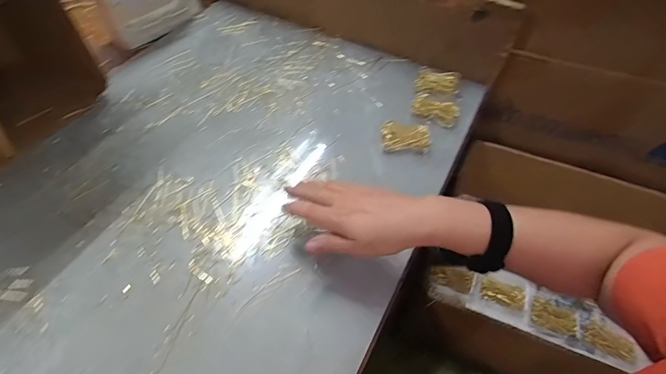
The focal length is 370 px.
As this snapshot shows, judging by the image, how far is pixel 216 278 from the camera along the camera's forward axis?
42.6cm

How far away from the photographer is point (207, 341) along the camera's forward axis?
0.385m

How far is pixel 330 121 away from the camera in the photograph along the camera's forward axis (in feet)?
1.965

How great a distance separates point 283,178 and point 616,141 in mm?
621

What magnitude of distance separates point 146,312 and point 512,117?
0.697 m

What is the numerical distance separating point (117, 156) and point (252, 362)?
0.360 meters

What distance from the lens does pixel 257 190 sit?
50.6 cm

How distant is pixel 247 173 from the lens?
1.722ft

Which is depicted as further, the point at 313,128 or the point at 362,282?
the point at 313,128

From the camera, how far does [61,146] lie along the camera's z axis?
0.552 meters

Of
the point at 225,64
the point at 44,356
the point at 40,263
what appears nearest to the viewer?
the point at 44,356

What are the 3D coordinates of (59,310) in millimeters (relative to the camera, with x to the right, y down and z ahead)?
(-302, 137, 405)

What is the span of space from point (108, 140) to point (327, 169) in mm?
339

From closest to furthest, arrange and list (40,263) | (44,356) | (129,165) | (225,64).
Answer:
(44,356) < (40,263) < (129,165) < (225,64)

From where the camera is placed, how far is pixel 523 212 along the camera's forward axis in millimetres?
362

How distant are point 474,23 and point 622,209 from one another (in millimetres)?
432

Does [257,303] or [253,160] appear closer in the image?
[257,303]

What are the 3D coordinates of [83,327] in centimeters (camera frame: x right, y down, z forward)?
(-26.8, 15.1, 39.3)

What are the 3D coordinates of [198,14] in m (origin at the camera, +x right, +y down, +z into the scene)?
(-0.295, -0.379, 0.805)

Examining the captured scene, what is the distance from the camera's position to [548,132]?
69.9 centimetres

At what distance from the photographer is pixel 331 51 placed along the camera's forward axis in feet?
2.341

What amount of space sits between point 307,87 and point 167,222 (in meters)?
0.335

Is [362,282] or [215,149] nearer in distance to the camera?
[362,282]
